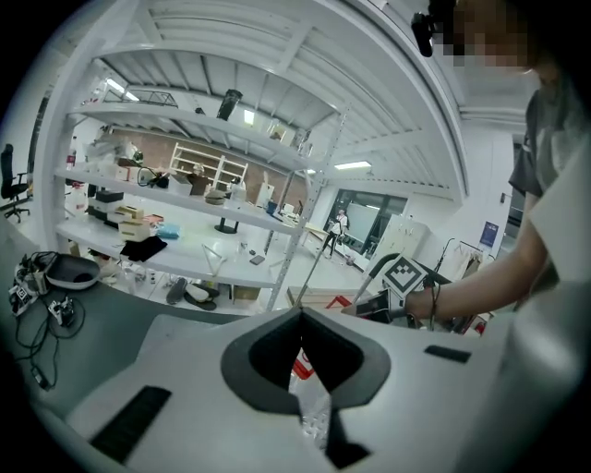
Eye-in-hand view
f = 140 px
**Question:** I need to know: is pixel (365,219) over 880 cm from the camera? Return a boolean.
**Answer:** false

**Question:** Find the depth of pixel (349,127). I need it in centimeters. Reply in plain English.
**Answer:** The distance between the lens and pixel (349,127) is 211.0 cm.

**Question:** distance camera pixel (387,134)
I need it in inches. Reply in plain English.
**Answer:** The camera is separated from pixel (387,134) by 72.2 in.

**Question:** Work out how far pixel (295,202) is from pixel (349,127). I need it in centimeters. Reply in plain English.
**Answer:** A straight line from pixel (295,202) to pixel (349,127) would be 380.4 cm long.

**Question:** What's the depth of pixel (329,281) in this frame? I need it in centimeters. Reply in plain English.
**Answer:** The estimated depth of pixel (329,281) from the camera is 269.8 cm.

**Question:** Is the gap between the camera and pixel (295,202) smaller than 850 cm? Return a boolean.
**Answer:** true

